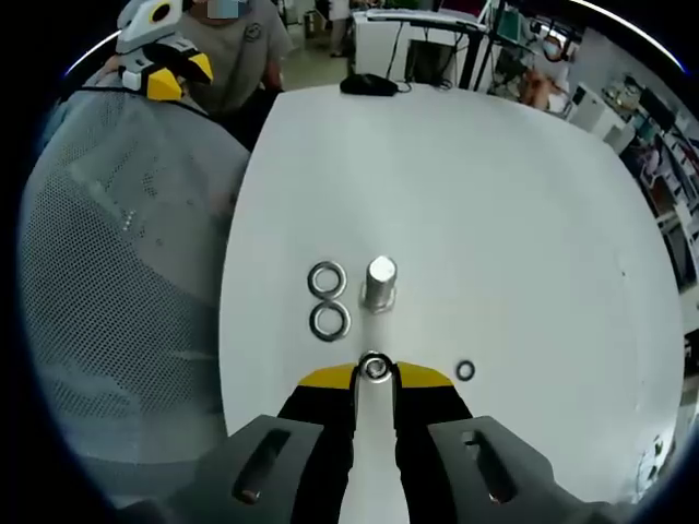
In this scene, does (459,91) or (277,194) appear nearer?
(277,194)

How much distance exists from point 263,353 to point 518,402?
249 millimetres

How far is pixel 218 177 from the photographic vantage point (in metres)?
0.252

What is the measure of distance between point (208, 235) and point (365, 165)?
0.711 ft

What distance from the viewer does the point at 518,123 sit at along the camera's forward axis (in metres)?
0.350

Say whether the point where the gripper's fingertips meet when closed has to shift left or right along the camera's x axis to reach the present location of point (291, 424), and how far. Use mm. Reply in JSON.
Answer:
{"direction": "left", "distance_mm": 34}

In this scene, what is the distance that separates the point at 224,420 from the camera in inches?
5.97

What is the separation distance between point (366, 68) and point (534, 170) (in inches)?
82.03

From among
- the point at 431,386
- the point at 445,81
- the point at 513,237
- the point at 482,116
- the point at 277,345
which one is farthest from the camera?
the point at 445,81

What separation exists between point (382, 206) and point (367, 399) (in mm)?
191

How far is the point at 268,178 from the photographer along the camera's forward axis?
0.267 meters

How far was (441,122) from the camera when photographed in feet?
1.053

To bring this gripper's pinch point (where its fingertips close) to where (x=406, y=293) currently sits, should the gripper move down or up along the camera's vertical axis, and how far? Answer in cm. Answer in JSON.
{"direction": "up", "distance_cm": 2.7}

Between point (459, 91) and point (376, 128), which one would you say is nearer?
point (376, 128)

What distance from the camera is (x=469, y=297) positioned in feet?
0.666

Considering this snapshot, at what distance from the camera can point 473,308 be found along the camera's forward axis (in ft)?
0.652

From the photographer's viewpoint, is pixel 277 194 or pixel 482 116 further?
pixel 482 116

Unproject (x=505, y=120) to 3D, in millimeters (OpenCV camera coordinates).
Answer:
(290, -293, 348)

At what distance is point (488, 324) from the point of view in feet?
0.629

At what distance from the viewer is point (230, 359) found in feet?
0.582

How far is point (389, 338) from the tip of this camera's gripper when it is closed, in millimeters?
63

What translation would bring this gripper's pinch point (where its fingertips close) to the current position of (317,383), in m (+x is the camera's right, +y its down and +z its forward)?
(-0.031, -0.004, -0.042)

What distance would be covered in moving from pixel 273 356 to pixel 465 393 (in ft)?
0.571

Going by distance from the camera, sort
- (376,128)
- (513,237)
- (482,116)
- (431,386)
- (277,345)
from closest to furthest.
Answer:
(431,386) < (277,345) < (513,237) < (376,128) < (482,116)

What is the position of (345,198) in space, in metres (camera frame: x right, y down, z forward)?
(-0.022, -0.071, 0.250)

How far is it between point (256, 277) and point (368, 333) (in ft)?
0.401

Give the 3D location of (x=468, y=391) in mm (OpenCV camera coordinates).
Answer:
(91, 116, 167)
